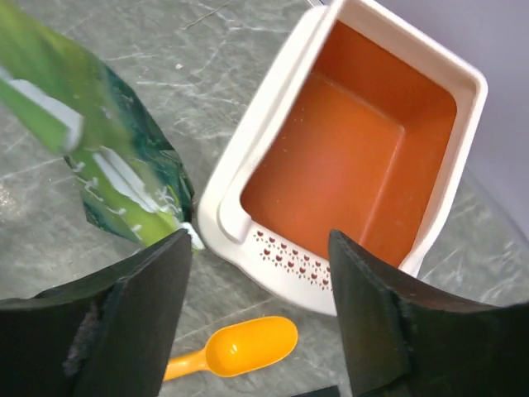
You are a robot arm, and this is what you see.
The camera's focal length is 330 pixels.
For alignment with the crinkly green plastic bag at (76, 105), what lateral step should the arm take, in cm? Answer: Left 12.2 cm
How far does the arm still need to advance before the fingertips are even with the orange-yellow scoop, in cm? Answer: Around 4.0 cm
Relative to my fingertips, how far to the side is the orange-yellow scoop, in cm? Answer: Left 2.7 cm
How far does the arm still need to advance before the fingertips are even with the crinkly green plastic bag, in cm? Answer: Around 9.8 cm
